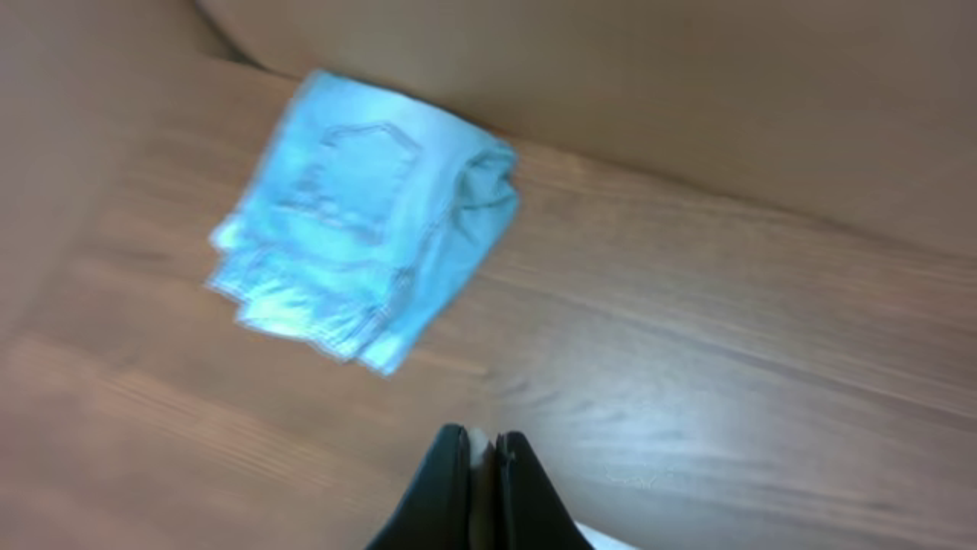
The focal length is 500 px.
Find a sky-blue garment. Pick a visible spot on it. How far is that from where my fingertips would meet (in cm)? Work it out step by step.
Where the fingertips would meet: at (485, 452), depth ~ 9.5 cm
Sky-blue garment: at (364, 226), depth ~ 48.4 cm
Forward = object depth - fingertip depth = 48.4 - 9.5 = 38.9 cm
Right of the fingertips ~ -12.2 cm
Down from the fingertips ~ -8.2 cm
Distance = sqrt(forward**2 + right**2 + down**2) = sqrt(38.9**2 + (-12.2)**2 + (-8.2)**2) = 41.6 cm
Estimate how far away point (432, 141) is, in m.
0.493
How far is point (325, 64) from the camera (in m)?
0.551
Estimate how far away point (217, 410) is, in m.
0.472
